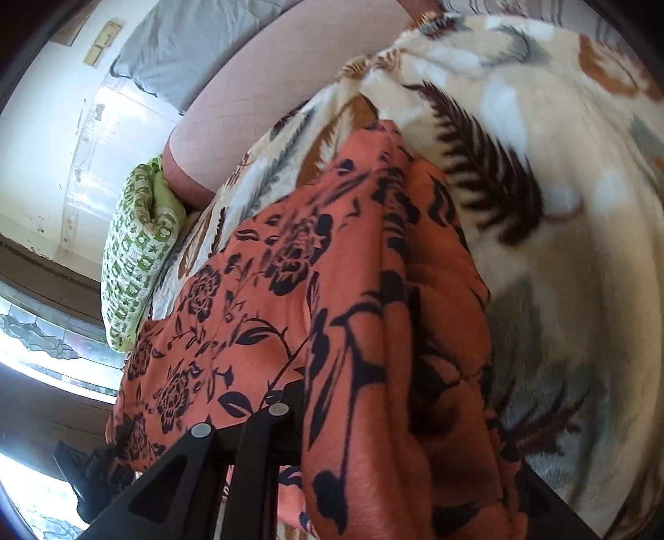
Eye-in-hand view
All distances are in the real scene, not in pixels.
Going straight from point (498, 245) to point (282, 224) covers 171 mm.
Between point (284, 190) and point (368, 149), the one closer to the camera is point (368, 149).
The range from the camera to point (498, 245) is 111 mm.
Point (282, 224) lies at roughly 215 mm from the camera.
